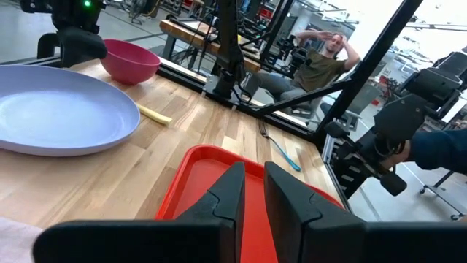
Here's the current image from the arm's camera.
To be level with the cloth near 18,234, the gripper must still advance 8.9 centimeters.
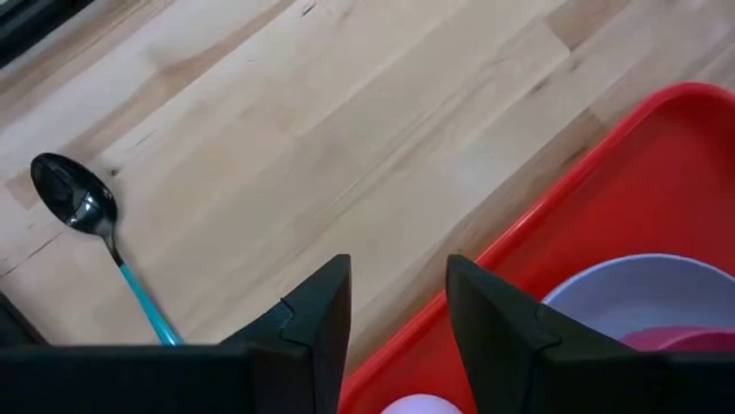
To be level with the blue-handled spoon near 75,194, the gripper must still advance 15.4 centimeters.
